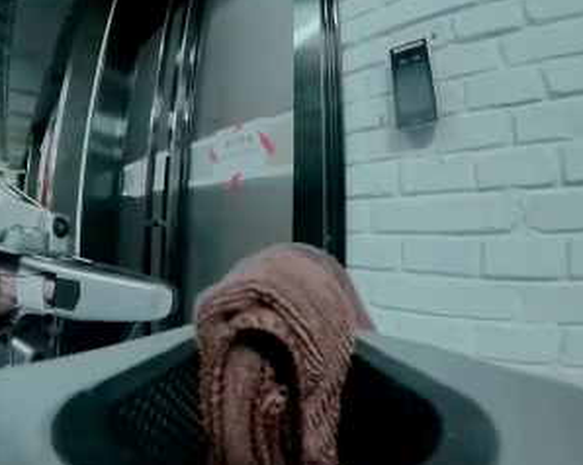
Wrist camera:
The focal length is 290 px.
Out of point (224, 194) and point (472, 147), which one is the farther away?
point (224, 194)

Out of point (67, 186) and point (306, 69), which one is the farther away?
point (67, 186)

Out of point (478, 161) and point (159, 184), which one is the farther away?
point (159, 184)

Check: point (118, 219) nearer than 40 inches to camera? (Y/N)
N

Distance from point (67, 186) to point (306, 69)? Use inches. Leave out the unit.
82.7

